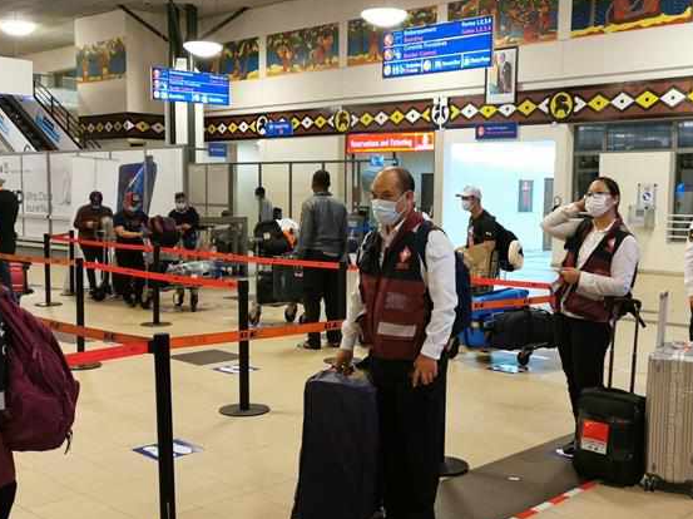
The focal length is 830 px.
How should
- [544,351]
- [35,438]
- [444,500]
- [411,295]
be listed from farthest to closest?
1. [544,351]
2. [444,500]
3. [411,295]
4. [35,438]

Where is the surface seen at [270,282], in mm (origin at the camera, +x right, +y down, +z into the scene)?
(-936, 290, 10325)

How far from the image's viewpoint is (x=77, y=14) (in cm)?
2021

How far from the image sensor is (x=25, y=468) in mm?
4694

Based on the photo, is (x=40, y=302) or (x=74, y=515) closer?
(x=74, y=515)

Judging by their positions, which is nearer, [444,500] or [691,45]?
[444,500]

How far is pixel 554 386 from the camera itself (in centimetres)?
678

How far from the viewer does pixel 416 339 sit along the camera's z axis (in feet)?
11.8

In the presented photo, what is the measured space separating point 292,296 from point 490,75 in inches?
268

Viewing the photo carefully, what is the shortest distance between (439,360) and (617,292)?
1441 millimetres

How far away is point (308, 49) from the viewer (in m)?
18.0

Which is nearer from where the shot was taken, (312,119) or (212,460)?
(212,460)

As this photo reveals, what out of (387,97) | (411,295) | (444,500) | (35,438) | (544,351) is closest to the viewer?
(35,438)

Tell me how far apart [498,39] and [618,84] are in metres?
2.54

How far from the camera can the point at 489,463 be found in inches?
191

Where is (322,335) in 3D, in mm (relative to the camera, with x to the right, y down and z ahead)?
(-246, 795, 8715)

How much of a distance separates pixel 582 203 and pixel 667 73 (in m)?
8.82

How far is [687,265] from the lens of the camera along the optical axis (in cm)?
586

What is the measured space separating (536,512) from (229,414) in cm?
254

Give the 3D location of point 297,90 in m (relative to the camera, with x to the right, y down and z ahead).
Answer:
(-1.04, -3.63, 18.25)

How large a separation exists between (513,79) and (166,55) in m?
9.11

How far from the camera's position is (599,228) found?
4726 millimetres

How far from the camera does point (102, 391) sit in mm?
6560
